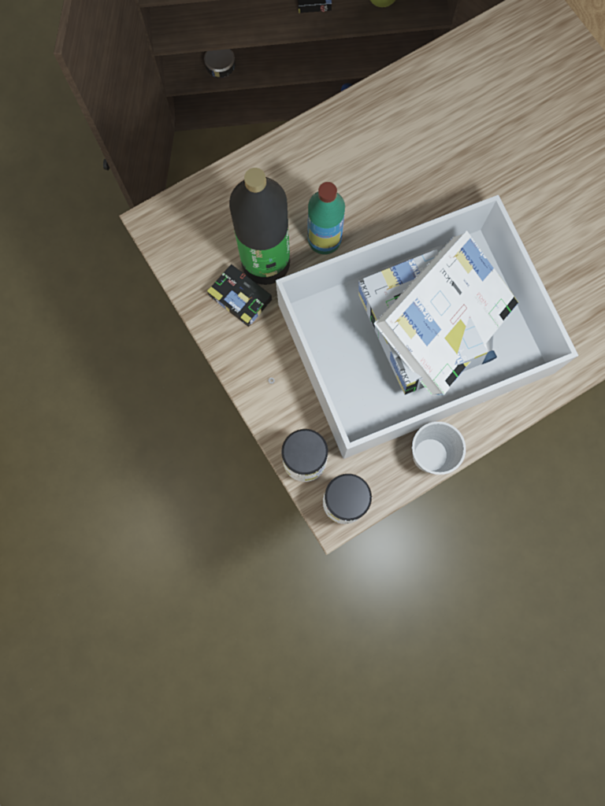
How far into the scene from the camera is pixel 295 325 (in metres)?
1.233

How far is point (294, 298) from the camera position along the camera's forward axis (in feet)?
4.413

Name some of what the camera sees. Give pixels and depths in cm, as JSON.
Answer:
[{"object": "bottle", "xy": [261, 227], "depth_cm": 114.1}]

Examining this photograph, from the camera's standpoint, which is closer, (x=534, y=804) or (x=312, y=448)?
(x=312, y=448)

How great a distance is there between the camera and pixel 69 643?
2023 millimetres

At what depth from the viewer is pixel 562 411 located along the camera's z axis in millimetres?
2146

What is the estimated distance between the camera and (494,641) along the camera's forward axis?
202.1 centimetres

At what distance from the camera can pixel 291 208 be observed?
1.403 meters

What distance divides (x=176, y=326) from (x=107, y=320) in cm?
19.9

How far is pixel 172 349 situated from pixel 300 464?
42.66 inches

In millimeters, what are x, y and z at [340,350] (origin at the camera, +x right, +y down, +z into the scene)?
(67, -92, 1344)

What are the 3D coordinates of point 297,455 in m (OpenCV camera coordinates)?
(-0.008, 0.082, 1.199)

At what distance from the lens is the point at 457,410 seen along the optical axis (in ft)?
4.220

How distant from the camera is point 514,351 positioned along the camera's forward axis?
4.407 feet

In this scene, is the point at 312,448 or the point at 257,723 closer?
the point at 312,448

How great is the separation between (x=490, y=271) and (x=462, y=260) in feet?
0.193

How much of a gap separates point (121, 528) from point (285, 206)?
1.224 meters

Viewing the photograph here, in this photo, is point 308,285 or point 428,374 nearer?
point 428,374
